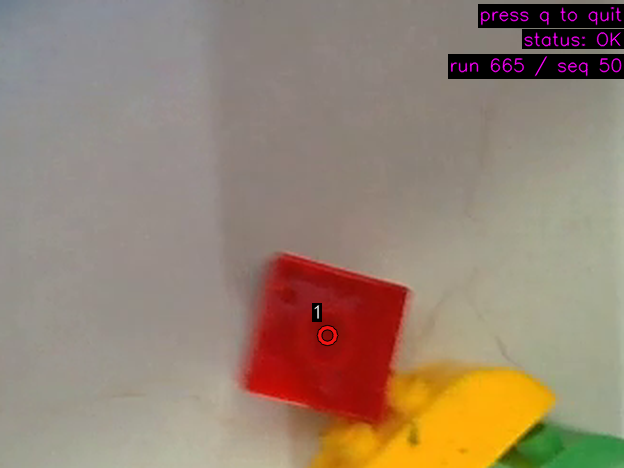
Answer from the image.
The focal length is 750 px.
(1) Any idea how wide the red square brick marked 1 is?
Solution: 32 mm
